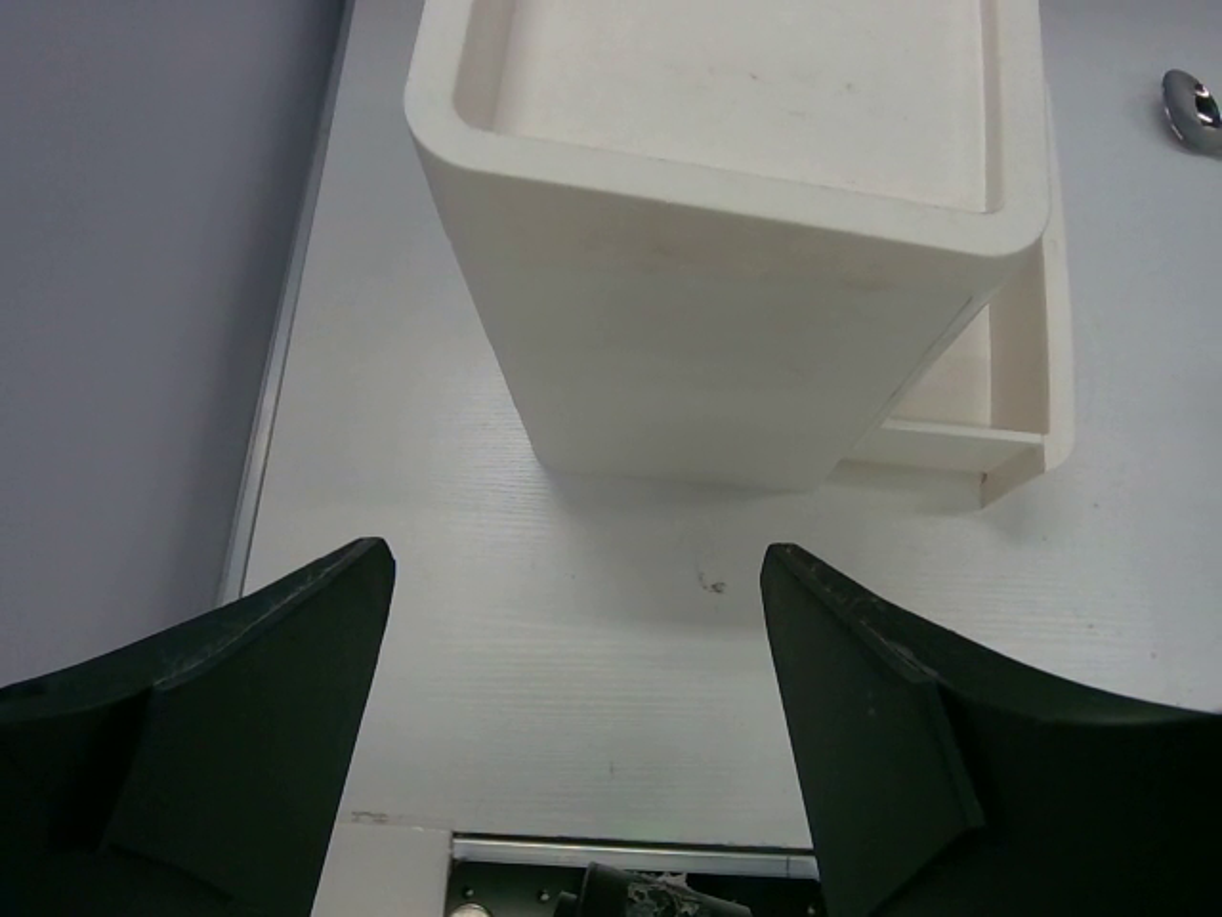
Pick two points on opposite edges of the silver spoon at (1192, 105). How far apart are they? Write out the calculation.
Real span ≈ 4.8 cm
Opposite edges: (1192, 77), (1192, 149)
Span in pixels = 149 − 77 = 72 px
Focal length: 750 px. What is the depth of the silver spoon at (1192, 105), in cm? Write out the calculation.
Distance from the camera = focal length × real span ÷ span in pixels = 750 × 4.8 ÷ 72 = 50.0 cm
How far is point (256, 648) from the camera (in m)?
0.092
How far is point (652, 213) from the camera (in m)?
0.217
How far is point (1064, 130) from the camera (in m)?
0.525
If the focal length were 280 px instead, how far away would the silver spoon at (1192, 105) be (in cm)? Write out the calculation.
Distance from the camera = focal length × real span ÷ span in pixels = 280 × 4.8 ÷ 72 = 18.7 cm
